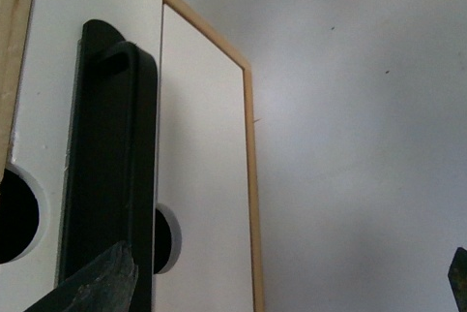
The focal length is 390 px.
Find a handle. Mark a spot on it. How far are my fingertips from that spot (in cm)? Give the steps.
Where the fingertips would meet: pixel (284, 266), depth ~ 10.2 cm
Handle: pixel (110, 189), depth ~ 17.8 cm
Forward = object depth - fingertip depth = 17.8 - 10.2 = 7.6 cm
Right of the fingertips ~ -7.4 cm
Down from the fingertips ~ -1.9 cm
Straight-line distance = sqrt(forward**2 + right**2 + down**2) = sqrt(7.6**2 + (-7.4)**2 + (-1.9)**2) = 10.8 cm
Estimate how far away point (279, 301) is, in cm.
31.5
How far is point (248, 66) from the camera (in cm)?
38.4
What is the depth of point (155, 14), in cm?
27.0
